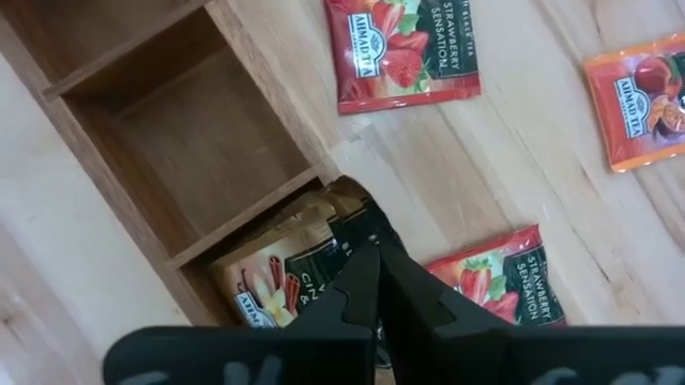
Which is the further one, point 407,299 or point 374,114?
point 374,114

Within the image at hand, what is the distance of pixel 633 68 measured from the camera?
191 mm

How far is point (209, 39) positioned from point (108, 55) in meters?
0.041

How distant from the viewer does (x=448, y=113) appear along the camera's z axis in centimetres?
18.7

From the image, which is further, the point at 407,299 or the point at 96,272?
the point at 96,272

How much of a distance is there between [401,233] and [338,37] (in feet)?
0.349

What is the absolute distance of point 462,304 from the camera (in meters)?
0.067

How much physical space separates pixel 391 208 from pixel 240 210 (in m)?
0.077

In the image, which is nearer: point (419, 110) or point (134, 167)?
point (134, 167)

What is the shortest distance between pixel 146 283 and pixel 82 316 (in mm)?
34

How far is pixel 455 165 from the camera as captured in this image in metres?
0.187

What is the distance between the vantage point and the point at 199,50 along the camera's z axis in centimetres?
15.9

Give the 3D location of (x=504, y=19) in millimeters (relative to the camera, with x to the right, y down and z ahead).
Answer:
(86, -96, 189)

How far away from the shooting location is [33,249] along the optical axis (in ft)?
0.556

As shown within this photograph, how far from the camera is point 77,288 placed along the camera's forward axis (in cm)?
17.1

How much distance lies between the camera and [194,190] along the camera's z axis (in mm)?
172

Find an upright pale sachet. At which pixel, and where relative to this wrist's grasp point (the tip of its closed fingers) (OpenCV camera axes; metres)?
(322, 241), offset (-0.018, -0.003, 0.007)

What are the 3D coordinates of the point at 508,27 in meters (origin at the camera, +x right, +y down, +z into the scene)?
(0.089, -0.092, 0.189)
